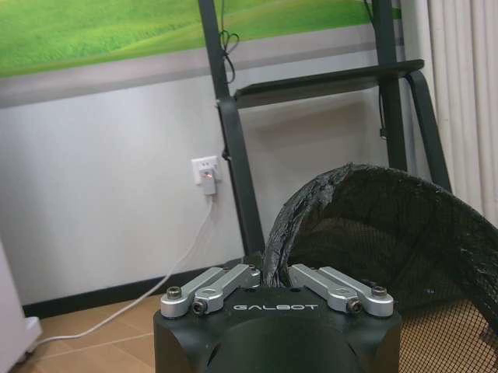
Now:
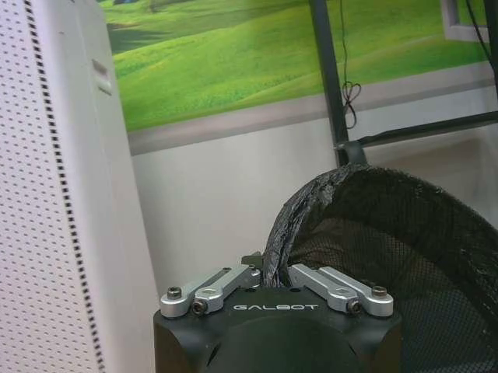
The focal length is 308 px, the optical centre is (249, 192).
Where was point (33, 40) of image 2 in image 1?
out of view
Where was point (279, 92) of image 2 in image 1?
[162, 43]
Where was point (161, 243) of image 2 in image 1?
[32, 212]
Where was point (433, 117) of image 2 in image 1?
hidden
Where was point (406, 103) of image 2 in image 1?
[295, 62]
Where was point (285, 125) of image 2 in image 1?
[169, 81]
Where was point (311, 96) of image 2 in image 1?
[197, 50]
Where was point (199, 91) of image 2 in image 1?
[67, 36]
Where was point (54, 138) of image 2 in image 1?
out of view
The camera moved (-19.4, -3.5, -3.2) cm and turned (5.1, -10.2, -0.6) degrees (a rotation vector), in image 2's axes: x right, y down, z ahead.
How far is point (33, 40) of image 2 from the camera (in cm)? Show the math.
In image 1: out of view, so can't triangulate
Depth: about 55.0 cm
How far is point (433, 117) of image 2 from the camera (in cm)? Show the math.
In image 1: hidden, so can't triangulate
Depth: about 101.1 cm
